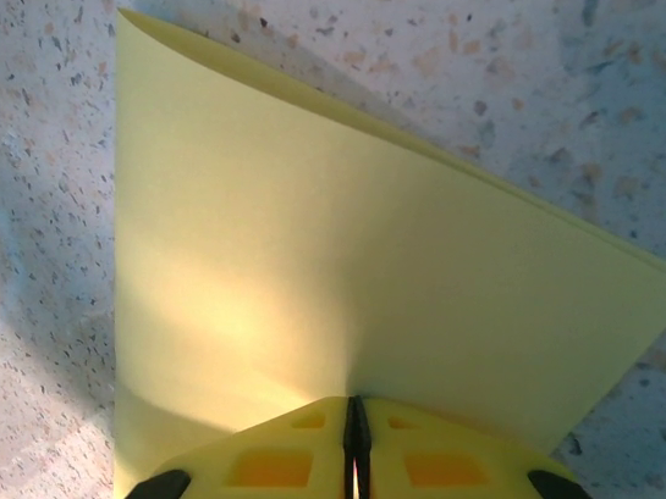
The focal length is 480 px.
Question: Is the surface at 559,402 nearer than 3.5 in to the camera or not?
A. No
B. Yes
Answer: B

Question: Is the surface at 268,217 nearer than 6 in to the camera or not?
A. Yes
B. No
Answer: A

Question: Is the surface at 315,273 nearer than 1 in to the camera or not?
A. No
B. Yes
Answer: A

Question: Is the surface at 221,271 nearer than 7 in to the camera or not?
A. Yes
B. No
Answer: A

